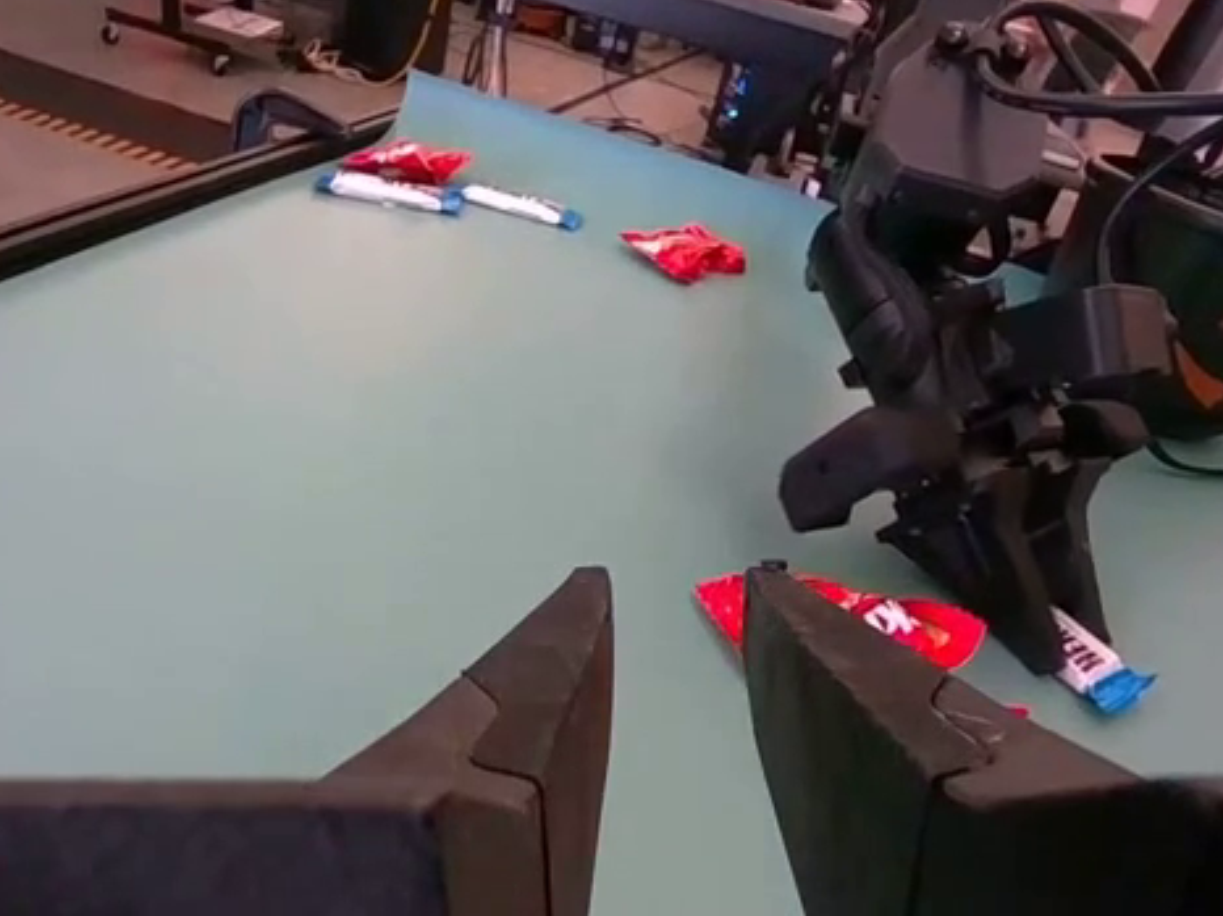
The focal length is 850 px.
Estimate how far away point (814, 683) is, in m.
0.079
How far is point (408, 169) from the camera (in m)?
0.610
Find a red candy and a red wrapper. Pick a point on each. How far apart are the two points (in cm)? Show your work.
Red candy: pixel (691, 253), depth ≈ 58.0 cm
Red wrapper: pixel (405, 161), depth ≈ 61.1 cm
Gap in the image plane ≈ 21.6 cm
Depth gap = 61.1 − 58.0 = 3.1 cm
Total distance = √(gap in the image plane² + depth gap²) = √(21.6² + 3.1²) = 21.8 cm
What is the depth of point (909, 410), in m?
0.313
